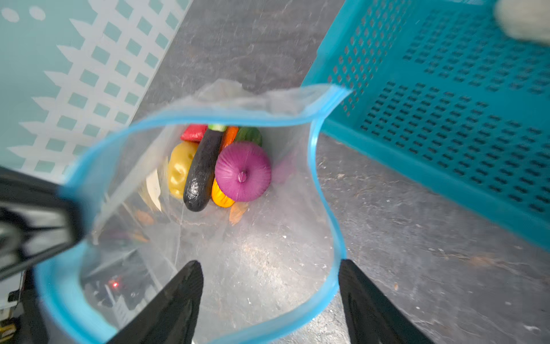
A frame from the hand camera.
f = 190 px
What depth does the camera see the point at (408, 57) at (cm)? 24.9
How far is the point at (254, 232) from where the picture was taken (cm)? 29.8
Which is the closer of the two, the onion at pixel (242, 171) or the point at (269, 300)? onion at pixel (242, 171)
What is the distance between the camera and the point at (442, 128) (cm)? 22.0
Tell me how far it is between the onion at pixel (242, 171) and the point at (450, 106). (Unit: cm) 24.9
